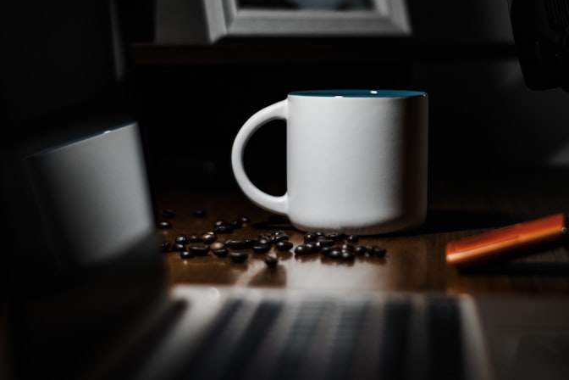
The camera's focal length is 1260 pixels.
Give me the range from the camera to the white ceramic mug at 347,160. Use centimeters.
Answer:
80.4
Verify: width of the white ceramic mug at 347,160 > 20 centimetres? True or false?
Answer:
false
